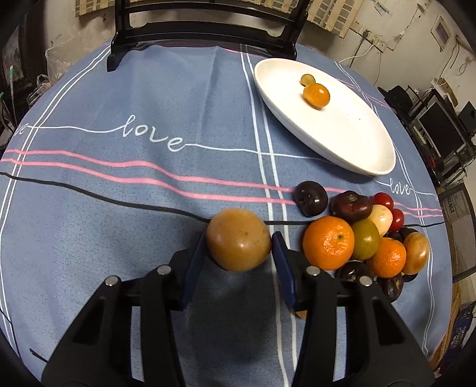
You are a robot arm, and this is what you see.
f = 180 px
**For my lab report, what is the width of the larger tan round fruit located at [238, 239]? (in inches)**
1.6 inches

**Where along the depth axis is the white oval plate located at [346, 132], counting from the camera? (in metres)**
0.237 metres

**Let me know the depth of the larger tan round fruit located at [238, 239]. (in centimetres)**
10.5 centimetres

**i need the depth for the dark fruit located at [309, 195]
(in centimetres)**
14.6 centimetres

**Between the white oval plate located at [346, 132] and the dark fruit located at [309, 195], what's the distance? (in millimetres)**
168 millimetres

